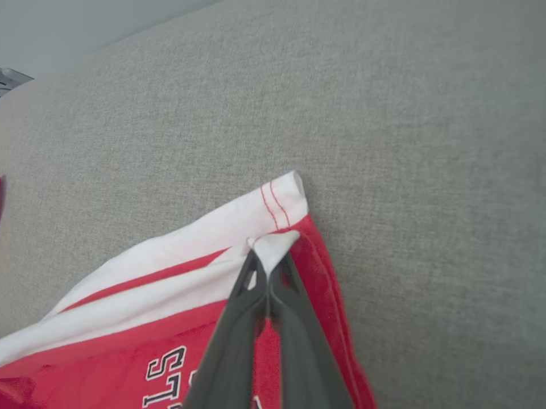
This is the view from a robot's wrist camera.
**At what distance from the camera does the spot at pixel (x=9, y=255) appear?
A: 24.5 centimetres B: 12.0 centimetres C: 5.8 centimetres**
A: 24.5 centimetres

**Range to the pale wall at (x=71, y=21)?
A: 104.4 centimetres B: 211.9 centimetres C: 51.4 centimetres**
C: 51.4 centimetres

**How far do you reckon the pale wall at (x=71, y=21) is from the spot at pixel (x=75, y=120)?
A: 42.9 centimetres B: 69.1 centimetres C: 16.6 centimetres D: 26.7 centimetres**
A: 42.9 centimetres

**Give me the range from the camera to the spot at pixel (x=75, y=120).
A: 25.6 centimetres B: 12.8 centimetres**
A: 25.6 centimetres

**what's the real distance the spot at pixel (x=27, y=312) to the spot at pixel (x=220, y=146)
A: 46.7 centimetres B: 21.3 centimetres**
B: 21.3 centimetres

**How far away does the spot at pixel (x=24, y=48) sit from the point where this was shot?
A: 37.8 centimetres B: 98.7 centimetres C: 23.4 centimetres D: 61.1 centimetres**
D: 61.1 centimetres

